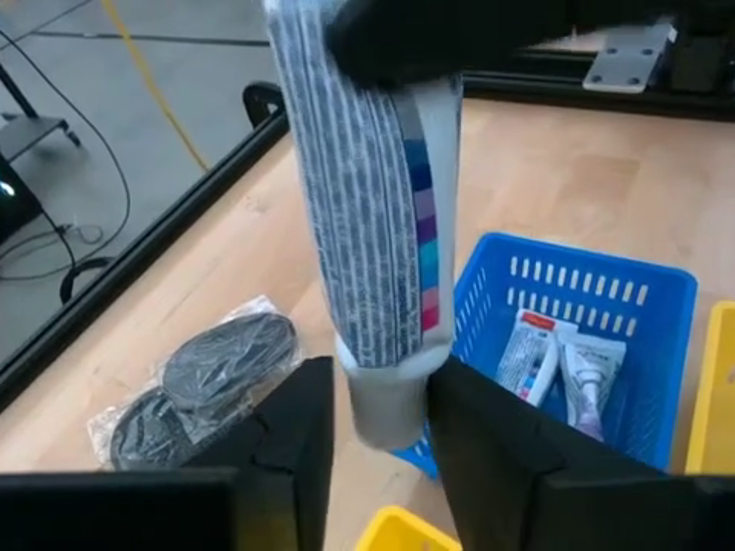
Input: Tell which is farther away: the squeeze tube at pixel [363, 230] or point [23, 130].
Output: point [23, 130]
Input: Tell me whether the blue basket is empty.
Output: No, it isn't empty.
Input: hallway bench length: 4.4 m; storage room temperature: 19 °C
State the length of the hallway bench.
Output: 4.4 m
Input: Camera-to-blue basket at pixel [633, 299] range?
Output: 29.5 centimetres
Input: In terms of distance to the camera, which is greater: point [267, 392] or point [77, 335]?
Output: point [77, 335]
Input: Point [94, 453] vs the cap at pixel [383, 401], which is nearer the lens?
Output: the cap at pixel [383, 401]
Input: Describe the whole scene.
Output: A gripper with black fingers holds a white-capped tube with a grey striped label and colored squares above a light wooden table. On the table are a blue basket with two more tubes inside, parts of yellow containers, and dark oval items in clear plastic wrapping. A grey floor with cables and a yellow line is visible beyond the table's black edge.
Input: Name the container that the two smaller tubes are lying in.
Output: The blue basket
